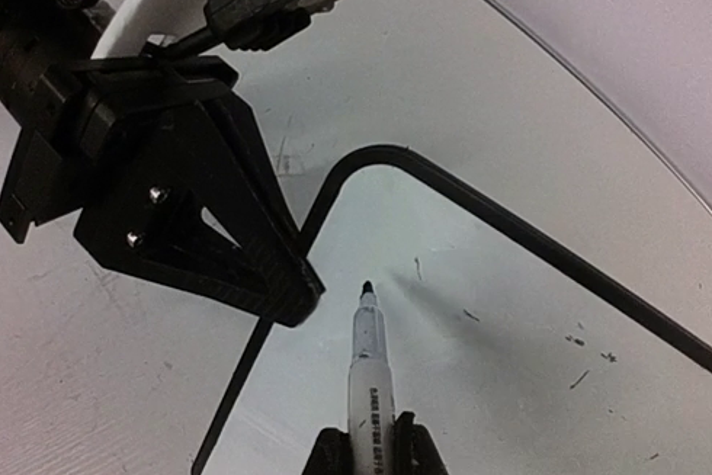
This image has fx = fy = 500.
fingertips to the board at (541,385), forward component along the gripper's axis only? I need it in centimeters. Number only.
4.1
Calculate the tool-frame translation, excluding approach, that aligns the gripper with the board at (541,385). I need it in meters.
right: 0.051, then down: 0.028
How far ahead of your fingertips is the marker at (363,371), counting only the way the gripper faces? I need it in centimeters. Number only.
1.7
